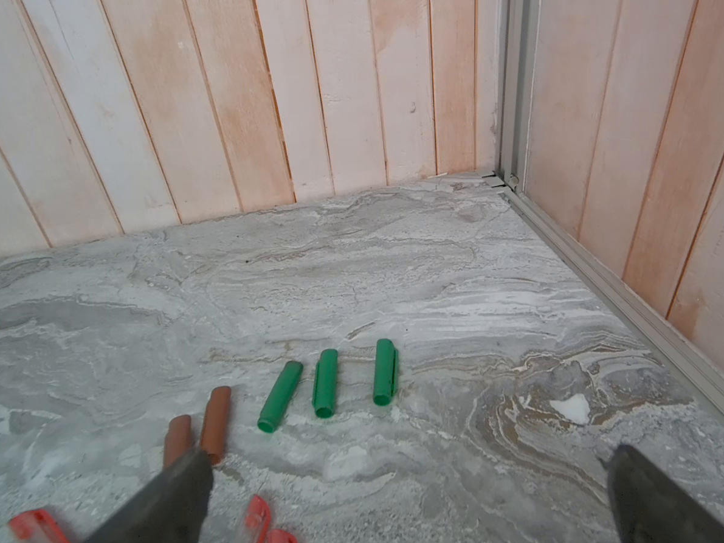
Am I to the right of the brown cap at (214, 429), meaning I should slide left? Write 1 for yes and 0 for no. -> 1
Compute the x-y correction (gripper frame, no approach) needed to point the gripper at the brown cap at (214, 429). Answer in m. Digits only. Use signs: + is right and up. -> [-0.106, -0.106]
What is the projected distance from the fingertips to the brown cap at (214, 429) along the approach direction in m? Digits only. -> 0.099
